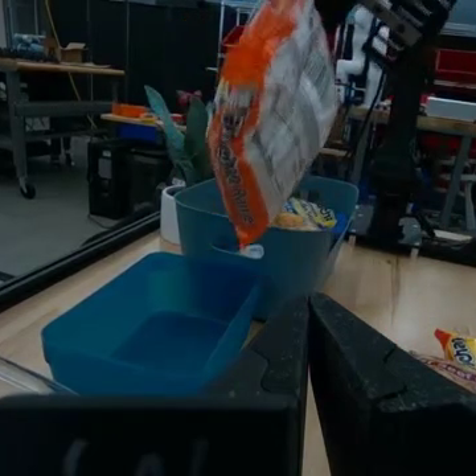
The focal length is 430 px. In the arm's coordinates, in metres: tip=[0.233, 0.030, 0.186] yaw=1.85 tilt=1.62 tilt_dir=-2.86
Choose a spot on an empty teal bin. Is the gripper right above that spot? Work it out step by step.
Empty teal bin: at (150, 332)
Spot straight below the gripper: below the image
Error right in the image ~ -0.111 m
Error up in the image ~ 0.290 m
Image right, in the arm's axes = (cos(yaw), sin(yaw)) = (cos(1.85), sin(1.85)) = (-0.276, 0.961)
Image up, in the arm's axes = (-sin(yaw), cos(yaw)) = (-0.961, -0.276)
Move = error right * image right + error up * image up = -0.111 * (-0.276, 0.961) + 0.290 * (-0.961, -0.276) = (-0.248, -0.187) m
New position = tip + move = (0.233, 0.030) + (-0.248, -0.187) = (-0.015, -0.157) m
Distance to move = sqrt((-0.248)**2 + (-0.187)**2) = 0.311 m
Lined up (within 0.02 m)? 0.311 >= 0.02, so no
